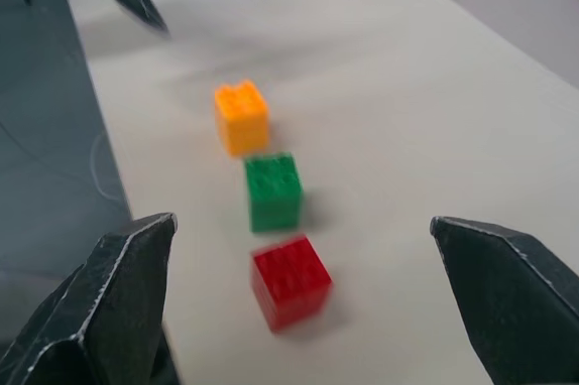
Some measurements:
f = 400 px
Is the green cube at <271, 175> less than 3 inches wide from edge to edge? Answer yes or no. yes
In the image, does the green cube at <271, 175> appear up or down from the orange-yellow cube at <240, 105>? down
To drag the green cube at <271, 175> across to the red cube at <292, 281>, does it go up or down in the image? down
